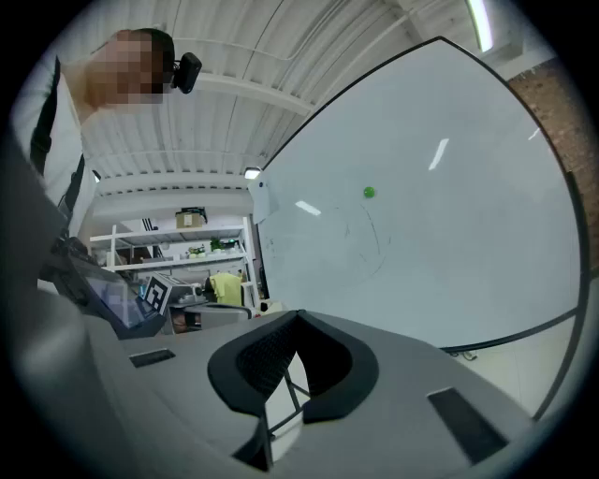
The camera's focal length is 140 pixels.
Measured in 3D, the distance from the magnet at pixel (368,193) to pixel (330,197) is 13 centimeters.
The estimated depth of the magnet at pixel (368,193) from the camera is 37 centimeters.
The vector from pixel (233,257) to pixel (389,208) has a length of 210 centimeters.
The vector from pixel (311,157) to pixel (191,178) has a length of 247 centimeters.
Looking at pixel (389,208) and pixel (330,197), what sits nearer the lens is pixel (389,208).
